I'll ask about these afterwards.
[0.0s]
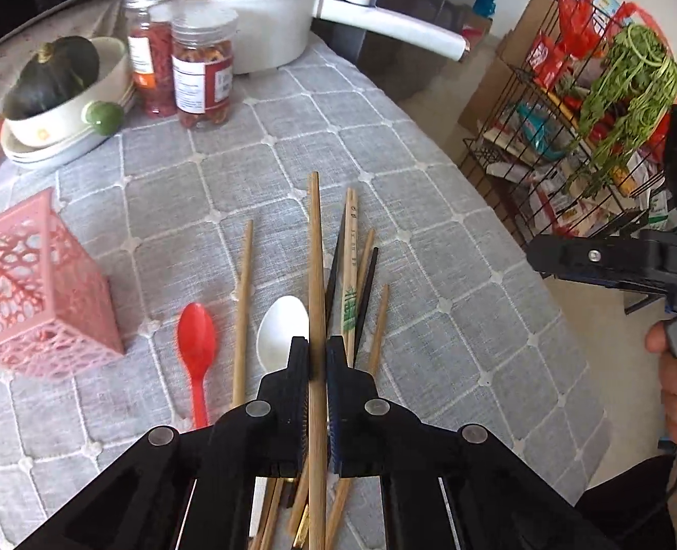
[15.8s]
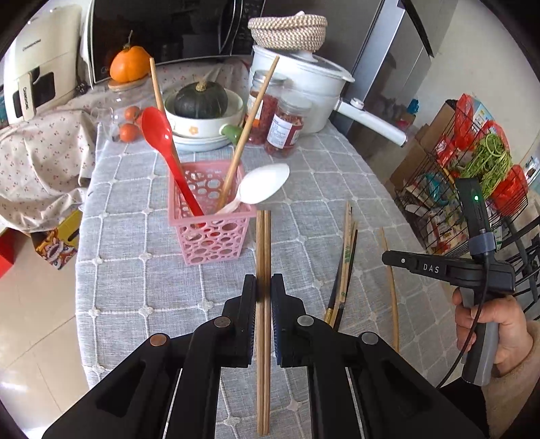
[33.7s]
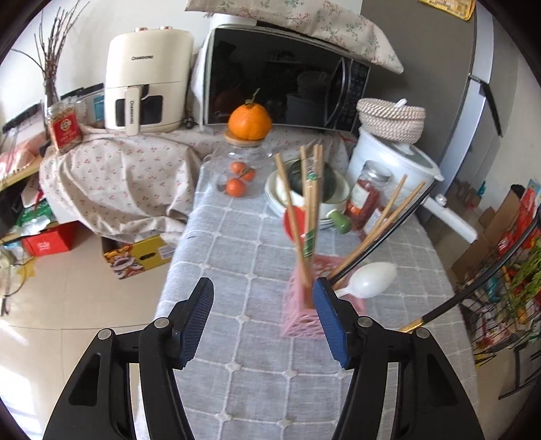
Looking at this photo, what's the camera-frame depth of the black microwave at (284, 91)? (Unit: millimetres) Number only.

436

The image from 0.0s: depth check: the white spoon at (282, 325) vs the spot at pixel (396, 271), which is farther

spot at pixel (396, 271)

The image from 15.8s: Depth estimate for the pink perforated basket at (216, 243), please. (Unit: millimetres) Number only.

215

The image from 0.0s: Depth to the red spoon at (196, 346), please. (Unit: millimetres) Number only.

188

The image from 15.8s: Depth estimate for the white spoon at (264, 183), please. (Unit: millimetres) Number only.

177

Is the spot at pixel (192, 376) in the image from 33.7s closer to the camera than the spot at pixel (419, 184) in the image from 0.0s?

Yes

